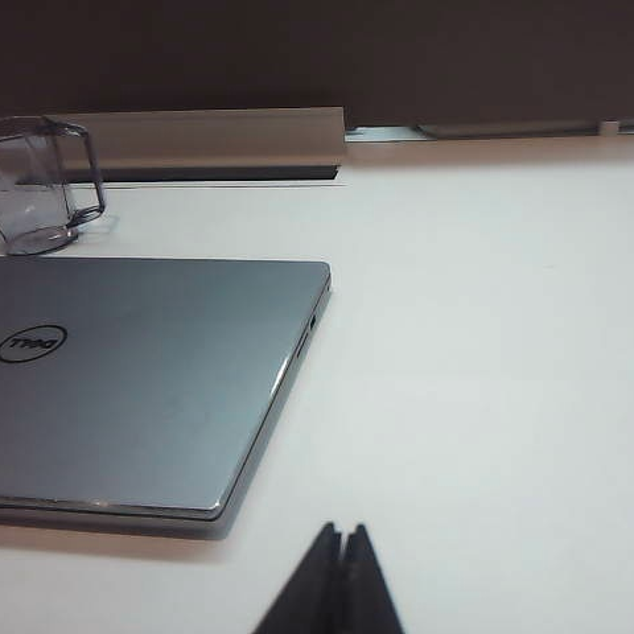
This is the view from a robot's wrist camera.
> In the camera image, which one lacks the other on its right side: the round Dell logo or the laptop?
The laptop.
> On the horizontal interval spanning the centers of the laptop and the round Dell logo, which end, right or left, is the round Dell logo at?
Left.
